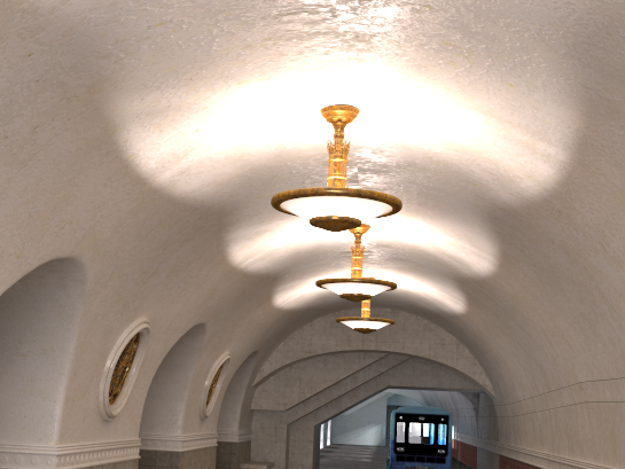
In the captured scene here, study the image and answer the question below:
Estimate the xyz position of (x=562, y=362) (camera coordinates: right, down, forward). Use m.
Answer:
(3.12, 1.62, 12.89)

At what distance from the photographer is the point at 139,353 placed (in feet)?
38.6

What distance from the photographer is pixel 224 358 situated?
1700 cm

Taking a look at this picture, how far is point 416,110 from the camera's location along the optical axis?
25.7 feet

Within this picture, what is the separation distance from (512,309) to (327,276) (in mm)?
3860

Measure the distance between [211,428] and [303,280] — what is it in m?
3.58

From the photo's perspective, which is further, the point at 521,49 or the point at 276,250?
the point at 276,250

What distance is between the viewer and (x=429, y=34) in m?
6.31

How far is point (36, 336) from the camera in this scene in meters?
9.52

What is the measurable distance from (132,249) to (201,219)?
975mm

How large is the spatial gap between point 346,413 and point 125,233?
5060 cm

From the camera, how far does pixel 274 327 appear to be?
64.4ft

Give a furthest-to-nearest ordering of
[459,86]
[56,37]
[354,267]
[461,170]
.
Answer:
1. [354,267]
2. [461,170]
3. [459,86]
4. [56,37]

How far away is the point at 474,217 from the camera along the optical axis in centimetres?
1068

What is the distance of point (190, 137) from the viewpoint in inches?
312

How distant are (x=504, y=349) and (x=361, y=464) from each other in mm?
18337

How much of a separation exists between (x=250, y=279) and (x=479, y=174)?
5861 mm

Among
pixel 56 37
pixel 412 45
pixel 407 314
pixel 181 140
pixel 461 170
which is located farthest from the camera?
pixel 407 314

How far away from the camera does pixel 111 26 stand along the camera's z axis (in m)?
5.70

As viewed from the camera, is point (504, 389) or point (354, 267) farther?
point (504, 389)

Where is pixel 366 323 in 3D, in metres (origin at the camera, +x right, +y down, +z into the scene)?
(0.90, 1.50, 17.05)

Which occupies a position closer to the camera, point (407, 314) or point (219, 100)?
point (219, 100)

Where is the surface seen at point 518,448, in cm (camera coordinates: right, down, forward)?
(380, 396, 1879)
